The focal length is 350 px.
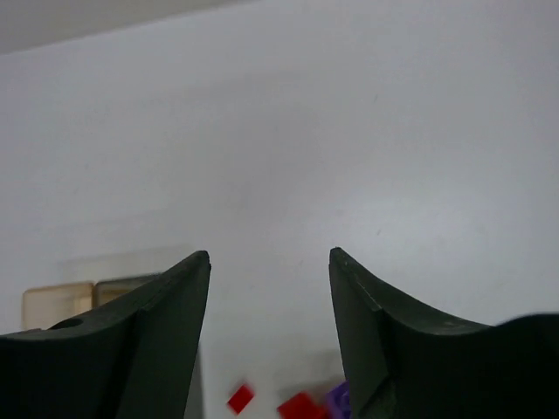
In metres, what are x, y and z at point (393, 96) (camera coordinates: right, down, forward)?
(0.128, -0.132, 0.392)

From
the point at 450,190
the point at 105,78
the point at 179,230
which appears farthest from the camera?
the point at 105,78

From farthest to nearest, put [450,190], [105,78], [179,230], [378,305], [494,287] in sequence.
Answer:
[105,78]
[179,230]
[450,190]
[494,287]
[378,305]

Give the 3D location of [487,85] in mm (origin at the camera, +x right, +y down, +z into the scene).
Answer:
(228, -140, 378)

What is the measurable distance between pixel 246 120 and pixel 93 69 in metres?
0.238

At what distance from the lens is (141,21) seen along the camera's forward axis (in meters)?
0.466

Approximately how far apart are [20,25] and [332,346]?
0.564 meters

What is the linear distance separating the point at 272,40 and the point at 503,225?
0.341m

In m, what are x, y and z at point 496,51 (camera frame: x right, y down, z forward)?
(0.243, -0.181, 0.384)

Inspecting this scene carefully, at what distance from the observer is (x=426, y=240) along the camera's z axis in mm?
353

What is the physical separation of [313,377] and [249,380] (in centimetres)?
6.5

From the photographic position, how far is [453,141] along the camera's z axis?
37.0 centimetres

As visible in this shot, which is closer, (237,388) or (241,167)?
(237,388)

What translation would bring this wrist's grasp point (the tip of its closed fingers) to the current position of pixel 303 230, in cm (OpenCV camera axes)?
(2.9, 0.1, 22.6)

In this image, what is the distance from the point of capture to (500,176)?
0.355 metres

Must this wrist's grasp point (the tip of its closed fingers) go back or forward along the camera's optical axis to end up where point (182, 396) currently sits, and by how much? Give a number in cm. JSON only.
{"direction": "back", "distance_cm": 4.0}

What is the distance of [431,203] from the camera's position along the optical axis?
0.360 meters

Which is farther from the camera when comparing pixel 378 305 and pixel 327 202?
pixel 327 202

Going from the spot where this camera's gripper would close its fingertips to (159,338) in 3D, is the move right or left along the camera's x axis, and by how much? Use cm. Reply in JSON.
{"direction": "left", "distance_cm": 2.7}

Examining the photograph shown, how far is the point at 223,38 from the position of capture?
445 millimetres

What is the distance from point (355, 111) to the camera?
395 millimetres

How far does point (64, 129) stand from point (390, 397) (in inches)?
20.36

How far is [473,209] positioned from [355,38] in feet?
0.796

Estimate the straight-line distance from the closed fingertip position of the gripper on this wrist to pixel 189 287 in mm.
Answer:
41

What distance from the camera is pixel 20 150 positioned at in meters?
0.460

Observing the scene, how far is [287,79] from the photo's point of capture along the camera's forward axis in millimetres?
417

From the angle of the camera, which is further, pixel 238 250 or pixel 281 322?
pixel 238 250
